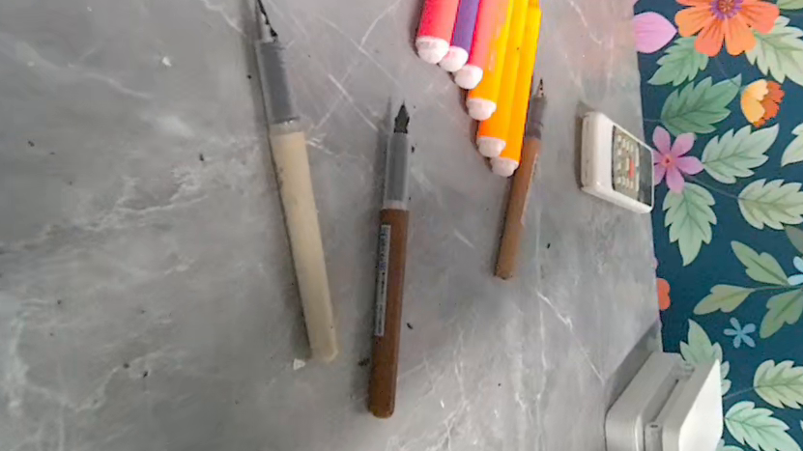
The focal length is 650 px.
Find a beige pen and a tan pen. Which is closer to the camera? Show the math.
Beige pen: pixel (284, 123), depth: about 22.6 cm
Tan pen: pixel (535, 106), depth: about 39.9 cm
Comparison: 22.6 < 39.9
Answer: beige pen
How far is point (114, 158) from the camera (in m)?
0.183
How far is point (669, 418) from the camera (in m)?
0.484
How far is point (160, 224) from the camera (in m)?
0.194
